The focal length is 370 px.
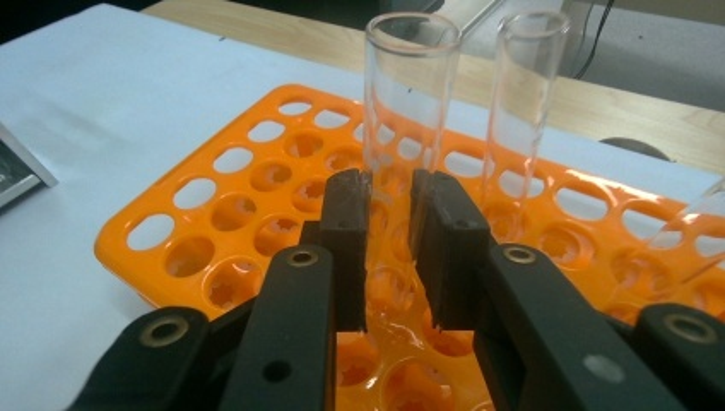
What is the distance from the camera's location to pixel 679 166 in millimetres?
209

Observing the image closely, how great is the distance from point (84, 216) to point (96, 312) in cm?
7.0

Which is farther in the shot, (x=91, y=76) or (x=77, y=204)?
(x=91, y=76)

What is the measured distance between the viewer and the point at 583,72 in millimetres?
1329

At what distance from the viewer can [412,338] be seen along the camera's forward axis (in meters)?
0.107

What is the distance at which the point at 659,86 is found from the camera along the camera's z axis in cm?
136.9

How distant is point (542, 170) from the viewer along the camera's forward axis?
0.147m

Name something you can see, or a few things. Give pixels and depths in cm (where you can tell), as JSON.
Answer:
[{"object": "rack", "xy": [212, 213], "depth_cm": 14.3}, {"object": "clear glass test tube", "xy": [411, 95]}]

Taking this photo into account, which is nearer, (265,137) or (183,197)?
(183,197)

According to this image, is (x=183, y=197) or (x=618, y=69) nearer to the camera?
(x=183, y=197)

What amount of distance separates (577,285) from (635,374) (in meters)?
0.076

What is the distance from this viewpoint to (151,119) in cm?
27.3

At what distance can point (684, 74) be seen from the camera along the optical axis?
141.3 cm

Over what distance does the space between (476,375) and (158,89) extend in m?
0.312

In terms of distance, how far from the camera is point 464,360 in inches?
4.03

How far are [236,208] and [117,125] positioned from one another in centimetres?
18.9

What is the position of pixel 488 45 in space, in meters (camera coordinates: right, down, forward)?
(0.575, -0.729, 1.690)

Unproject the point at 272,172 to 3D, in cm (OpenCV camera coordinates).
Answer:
(-3.8, -1.4, 15.8)
